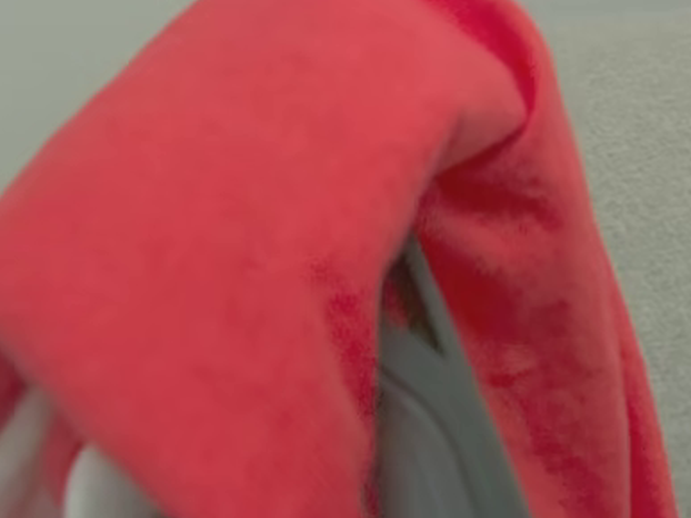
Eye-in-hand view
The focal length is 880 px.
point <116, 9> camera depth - 71.3 cm
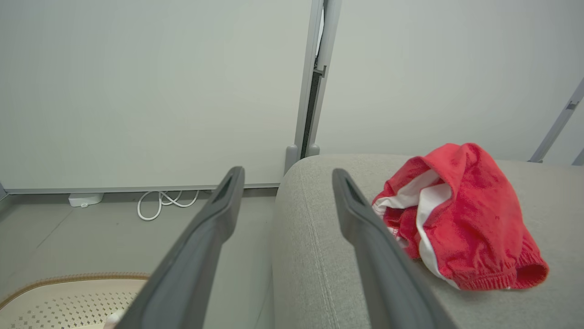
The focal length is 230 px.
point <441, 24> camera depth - 61.5 cm
